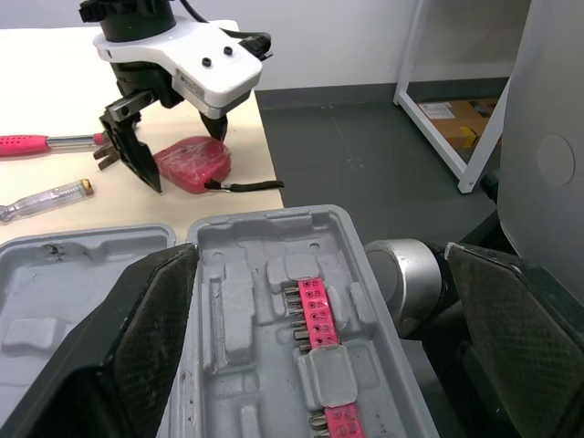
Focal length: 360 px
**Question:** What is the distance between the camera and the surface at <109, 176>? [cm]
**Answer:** 32.5 centimetres.

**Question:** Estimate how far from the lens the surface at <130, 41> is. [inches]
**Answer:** 8.9 inches.

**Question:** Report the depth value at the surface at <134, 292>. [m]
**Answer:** 0.069 metres.

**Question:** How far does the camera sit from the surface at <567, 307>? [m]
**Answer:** 0.064 metres.

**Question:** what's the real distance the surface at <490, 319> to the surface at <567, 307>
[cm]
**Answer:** 1.9 centimetres.

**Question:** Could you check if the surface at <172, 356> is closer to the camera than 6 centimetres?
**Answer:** No.

